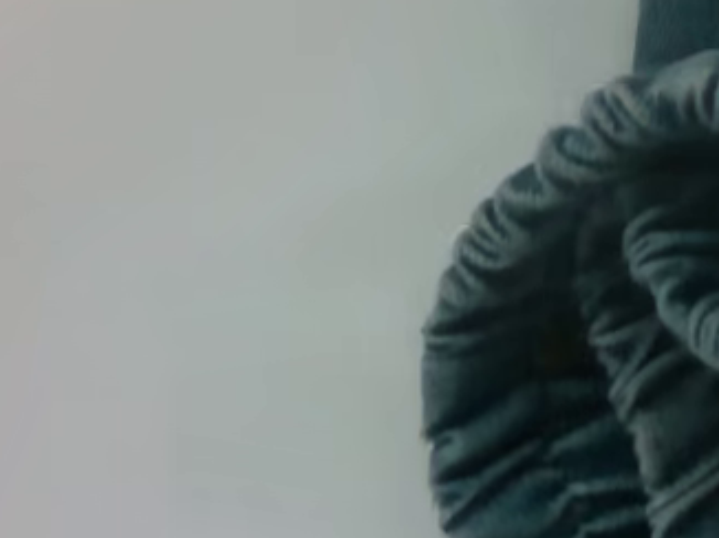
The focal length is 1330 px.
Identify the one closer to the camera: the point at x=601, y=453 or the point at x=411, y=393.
point at x=601, y=453

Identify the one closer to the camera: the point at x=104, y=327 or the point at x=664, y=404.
point at x=664, y=404

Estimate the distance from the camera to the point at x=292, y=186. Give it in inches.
8.7

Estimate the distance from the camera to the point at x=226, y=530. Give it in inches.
8.3

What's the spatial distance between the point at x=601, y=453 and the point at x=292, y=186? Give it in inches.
2.8

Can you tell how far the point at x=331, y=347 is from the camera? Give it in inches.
8.5

